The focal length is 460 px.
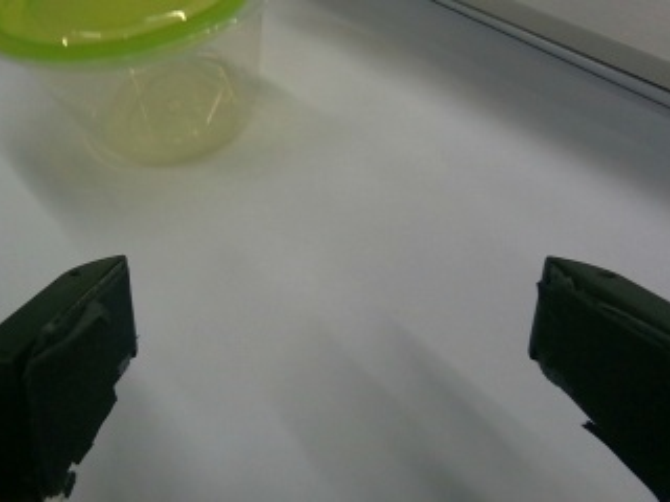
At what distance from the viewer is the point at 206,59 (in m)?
0.220

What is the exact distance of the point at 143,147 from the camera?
7.46 inches

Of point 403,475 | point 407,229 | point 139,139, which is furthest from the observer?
point 139,139

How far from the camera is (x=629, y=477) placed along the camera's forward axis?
0.403 feet

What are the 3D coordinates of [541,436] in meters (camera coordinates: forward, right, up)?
(0.128, 0.055, -0.050)

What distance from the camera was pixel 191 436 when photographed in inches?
5.07

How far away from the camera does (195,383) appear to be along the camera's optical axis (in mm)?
137

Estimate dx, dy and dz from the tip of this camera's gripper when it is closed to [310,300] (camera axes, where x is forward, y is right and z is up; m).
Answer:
(0.039, -0.006, -0.010)

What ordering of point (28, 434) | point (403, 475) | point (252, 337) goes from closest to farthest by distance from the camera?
point (28, 434) → point (403, 475) → point (252, 337)

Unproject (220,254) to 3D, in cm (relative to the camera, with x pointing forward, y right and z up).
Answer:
(16.1, -4.1, -0.1)

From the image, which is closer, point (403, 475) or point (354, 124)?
point (403, 475)

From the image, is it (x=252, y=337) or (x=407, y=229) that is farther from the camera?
(x=407, y=229)

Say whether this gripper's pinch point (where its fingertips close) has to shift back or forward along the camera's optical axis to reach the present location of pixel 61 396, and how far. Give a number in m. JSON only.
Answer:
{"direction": "back", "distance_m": 0.049}

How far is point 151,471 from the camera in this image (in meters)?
0.124

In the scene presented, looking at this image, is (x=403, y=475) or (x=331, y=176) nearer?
(x=403, y=475)

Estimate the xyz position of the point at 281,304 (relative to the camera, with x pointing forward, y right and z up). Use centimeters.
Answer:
(15.1, -1.8, -1.8)

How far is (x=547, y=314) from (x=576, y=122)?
12.9 centimetres

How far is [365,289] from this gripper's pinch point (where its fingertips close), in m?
0.043

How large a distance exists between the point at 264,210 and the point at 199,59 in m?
0.102

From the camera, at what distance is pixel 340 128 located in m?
0.192

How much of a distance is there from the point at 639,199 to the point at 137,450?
0.608 feet

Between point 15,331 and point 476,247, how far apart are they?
138mm

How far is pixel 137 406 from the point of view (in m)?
0.133

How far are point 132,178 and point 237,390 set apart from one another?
10.1 cm

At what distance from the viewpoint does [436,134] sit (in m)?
0.189

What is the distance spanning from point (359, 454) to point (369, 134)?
0.122 metres

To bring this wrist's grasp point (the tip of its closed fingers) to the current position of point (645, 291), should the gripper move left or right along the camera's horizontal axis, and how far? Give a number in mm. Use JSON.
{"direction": "right", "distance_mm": 53}
